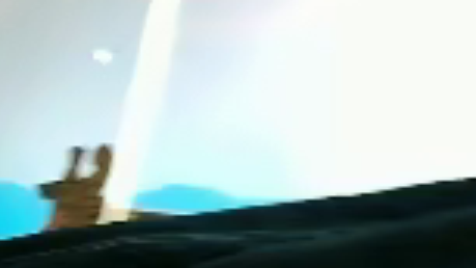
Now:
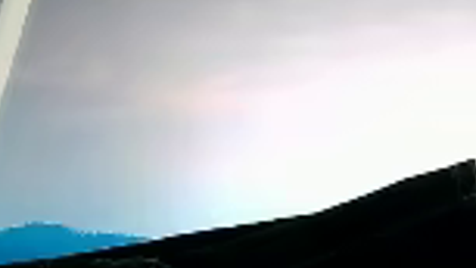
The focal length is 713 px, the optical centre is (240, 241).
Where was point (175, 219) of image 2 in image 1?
[424, 154]
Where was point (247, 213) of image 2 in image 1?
out of view
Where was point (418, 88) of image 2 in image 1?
out of view
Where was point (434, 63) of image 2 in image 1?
out of view
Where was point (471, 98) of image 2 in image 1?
out of view
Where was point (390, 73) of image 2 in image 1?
out of view
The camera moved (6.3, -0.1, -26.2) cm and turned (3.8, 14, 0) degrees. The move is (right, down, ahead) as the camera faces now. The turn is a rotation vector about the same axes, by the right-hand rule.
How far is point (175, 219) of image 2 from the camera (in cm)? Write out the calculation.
Match in image 1: (424, 154)
Lens distortion: small
With the camera's turn undone = (424, 154) rotated by (-3.8, -14, 0) degrees = (245, 204)
Shift in x = 245 − 175 = 70 px
Pixels from centre = 245 − 240 = 5 px
Depth = (focal length × move right − pixels from centre × move ahead) / shift = (713 × 6.3 − 5 × (-26.2)) / 70 = (4491.9 − (-131)) / 70 = 4622.9 / 70 = 66.0 cm
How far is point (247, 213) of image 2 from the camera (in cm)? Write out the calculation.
Match in image 1: out of view, so can't triangulate
Estimated depth ≈ 64.7 cm
